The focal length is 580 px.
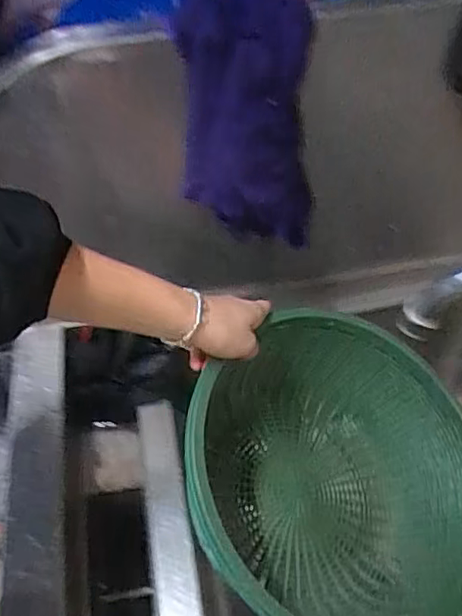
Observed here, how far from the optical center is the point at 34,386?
24.02 inches

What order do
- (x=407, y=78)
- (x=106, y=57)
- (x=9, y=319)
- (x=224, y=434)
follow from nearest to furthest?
1. (x=9, y=319)
2. (x=106, y=57)
3. (x=407, y=78)
4. (x=224, y=434)

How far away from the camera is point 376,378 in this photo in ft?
2.011

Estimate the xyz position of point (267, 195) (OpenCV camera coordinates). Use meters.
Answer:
(0.034, -0.105, 0.539)

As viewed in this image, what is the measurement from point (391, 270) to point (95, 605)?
478 millimetres

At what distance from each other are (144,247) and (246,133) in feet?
0.561

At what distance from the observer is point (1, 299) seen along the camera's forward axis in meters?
0.387

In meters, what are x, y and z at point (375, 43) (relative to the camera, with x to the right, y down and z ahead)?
(0.125, -0.227, 0.498)

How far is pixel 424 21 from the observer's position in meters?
0.496

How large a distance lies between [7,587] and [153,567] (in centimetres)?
12.6

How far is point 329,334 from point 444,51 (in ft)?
0.931

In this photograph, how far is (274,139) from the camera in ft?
1.686

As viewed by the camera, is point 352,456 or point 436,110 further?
point 352,456

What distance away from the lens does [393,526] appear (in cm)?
60.3

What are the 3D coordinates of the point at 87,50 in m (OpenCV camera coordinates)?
(-0.116, -0.209, 0.473)

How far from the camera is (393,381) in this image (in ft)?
1.992

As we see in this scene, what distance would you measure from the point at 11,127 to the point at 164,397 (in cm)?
31.2

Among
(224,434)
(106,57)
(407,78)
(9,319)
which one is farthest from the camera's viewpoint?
(224,434)

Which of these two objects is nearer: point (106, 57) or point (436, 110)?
point (106, 57)

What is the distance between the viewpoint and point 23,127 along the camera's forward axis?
507 millimetres

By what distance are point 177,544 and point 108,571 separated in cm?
8.4

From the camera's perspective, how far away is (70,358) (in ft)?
2.145

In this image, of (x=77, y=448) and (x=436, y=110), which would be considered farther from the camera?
(x=77, y=448)
